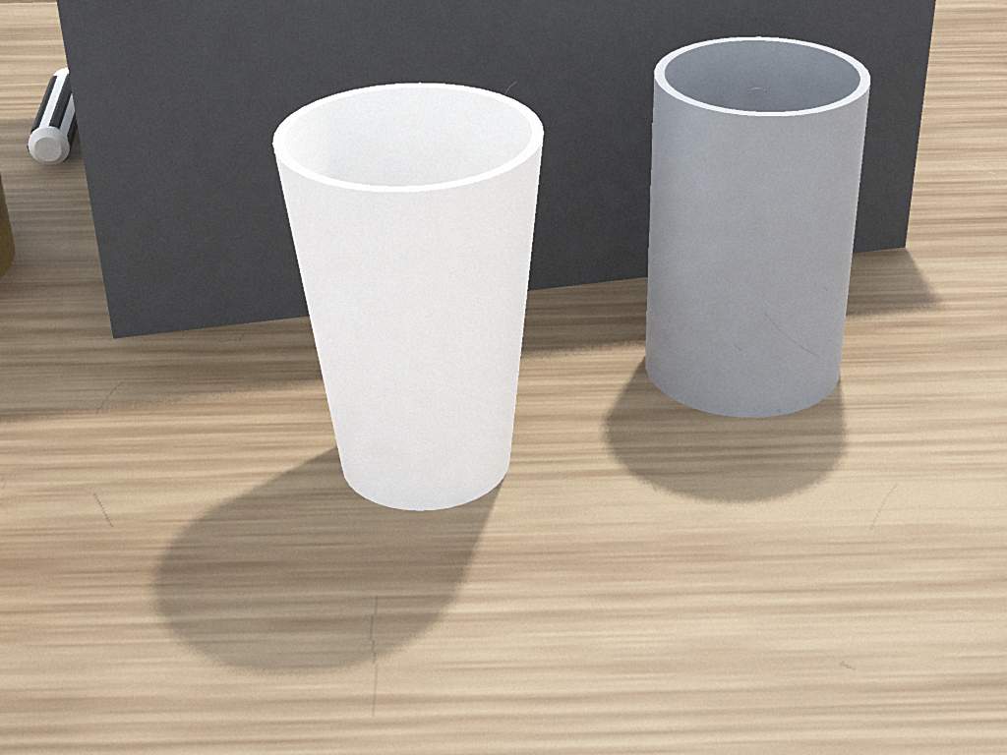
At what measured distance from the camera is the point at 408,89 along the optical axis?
19.06 inches

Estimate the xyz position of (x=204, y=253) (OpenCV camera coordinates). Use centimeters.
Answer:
(-10.5, -4.4, 57.1)

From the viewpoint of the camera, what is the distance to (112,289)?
571 mm

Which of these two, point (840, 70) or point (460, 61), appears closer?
point (840, 70)

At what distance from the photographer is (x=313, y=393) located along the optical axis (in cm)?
54.8

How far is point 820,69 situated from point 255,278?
0.208 meters

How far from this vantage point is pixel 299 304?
23.20 inches

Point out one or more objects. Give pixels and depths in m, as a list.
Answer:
- screwdriver (54, 122): 0.704 m

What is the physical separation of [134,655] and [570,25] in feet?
0.845

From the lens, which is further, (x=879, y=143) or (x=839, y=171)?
(x=879, y=143)

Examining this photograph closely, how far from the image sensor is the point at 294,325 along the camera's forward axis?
58.7cm

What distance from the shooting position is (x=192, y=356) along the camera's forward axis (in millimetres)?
570

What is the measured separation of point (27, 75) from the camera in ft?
2.631

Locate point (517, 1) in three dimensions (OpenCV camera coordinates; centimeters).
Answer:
(0.5, -12.6, 54.7)

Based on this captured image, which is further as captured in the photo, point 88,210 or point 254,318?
point 88,210

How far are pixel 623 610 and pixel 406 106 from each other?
16.2 centimetres

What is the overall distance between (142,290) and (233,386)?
0.176 ft

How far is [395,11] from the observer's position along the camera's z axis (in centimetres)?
54.0
